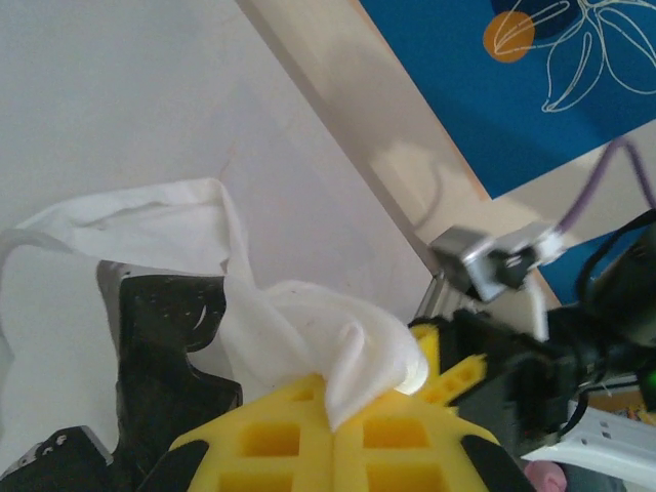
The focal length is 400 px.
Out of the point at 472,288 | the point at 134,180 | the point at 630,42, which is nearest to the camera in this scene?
the point at 472,288

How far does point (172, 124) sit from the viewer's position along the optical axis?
0.415m

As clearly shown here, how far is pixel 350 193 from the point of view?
58.8cm

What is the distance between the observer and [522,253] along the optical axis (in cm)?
22.8

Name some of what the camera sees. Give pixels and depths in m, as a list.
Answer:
- pale desk (104, 101): 0.371 m
- blue panel (533, 82): 0.527 m
- t-shirt (297, 328): 0.102 m

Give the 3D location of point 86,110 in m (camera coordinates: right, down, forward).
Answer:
(-0.216, -0.121, 0.356)

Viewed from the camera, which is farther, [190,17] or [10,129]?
[190,17]

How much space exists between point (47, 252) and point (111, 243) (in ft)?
0.143

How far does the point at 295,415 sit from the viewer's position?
0.236ft

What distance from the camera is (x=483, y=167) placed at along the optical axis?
0.608m

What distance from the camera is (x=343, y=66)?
24.63 inches

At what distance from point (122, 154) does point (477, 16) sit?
46.4 cm

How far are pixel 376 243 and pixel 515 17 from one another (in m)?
0.338

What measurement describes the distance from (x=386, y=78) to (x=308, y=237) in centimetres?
29.2

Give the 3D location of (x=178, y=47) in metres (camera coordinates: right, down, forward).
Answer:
(-0.174, -0.230, 0.466)

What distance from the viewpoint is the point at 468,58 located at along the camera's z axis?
1.792 ft

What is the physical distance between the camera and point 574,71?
1.647 ft

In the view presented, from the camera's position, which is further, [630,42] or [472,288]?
[630,42]
